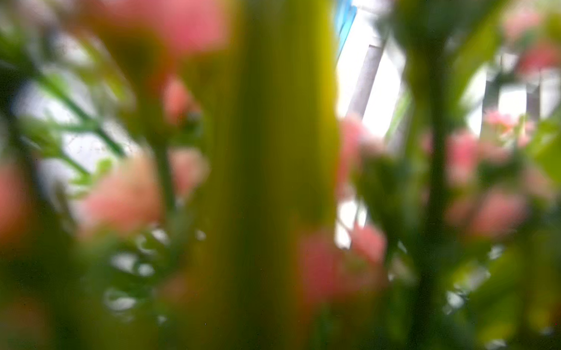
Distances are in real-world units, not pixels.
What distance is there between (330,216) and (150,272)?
4.1cm

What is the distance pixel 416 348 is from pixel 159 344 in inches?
2.22

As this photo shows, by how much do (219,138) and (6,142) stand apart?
47mm

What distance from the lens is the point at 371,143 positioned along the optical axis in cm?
6.3

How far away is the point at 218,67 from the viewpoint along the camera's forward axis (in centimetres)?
4.3

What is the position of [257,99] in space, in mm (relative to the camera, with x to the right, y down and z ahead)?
(-4, -11, 42)

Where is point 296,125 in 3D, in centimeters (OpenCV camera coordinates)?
(0.3, -0.8, 4.3)

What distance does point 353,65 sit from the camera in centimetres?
20.7

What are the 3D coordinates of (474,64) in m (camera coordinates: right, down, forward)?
(0.045, -0.024, 0.058)

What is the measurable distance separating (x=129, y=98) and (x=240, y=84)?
0.028 metres

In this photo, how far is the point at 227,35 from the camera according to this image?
4.3cm

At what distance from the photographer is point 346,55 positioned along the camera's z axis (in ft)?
0.687

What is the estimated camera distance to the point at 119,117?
2.28 inches

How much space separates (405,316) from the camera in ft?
0.161

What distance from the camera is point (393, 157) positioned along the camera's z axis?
6.0cm

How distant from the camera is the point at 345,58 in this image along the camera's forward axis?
208mm
